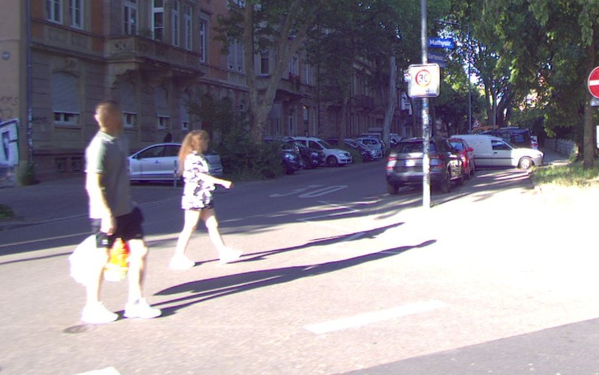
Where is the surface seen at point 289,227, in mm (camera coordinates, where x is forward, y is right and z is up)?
(10897, -132, -678)

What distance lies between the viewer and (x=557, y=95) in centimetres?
1999

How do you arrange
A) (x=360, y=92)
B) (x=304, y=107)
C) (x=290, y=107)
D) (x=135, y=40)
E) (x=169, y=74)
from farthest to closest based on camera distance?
(x=360, y=92) > (x=304, y=107) > (x=290, y=107) > (x=169, y=74) > (x=135, y=40)

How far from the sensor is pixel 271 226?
1106 centimetres

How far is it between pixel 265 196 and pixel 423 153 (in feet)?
14.2

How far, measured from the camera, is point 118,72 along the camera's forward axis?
25.3 m

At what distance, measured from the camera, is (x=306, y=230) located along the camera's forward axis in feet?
34.6

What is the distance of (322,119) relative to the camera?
5070 centimetres

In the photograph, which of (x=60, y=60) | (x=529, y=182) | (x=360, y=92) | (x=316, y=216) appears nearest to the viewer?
(x=316, y=216)

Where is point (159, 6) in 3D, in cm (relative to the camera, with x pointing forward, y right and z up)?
(2733, -614, 781)

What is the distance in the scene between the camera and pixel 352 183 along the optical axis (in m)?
19.9

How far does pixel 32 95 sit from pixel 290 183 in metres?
9.53

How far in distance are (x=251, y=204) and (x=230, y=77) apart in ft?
74.3

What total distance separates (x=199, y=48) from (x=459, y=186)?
2055 centimetres

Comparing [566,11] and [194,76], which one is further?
[194,76]

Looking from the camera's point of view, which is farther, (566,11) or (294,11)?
(294,11)

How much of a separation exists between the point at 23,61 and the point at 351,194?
12695mm

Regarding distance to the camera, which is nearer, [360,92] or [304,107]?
[304,107]

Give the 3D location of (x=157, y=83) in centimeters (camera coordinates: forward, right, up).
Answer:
(2862, -644, 468)

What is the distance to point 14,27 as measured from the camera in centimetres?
2142

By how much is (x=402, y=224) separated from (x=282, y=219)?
94.4 inches

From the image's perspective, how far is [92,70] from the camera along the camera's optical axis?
81.2ft

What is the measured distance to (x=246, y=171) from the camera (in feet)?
75.9
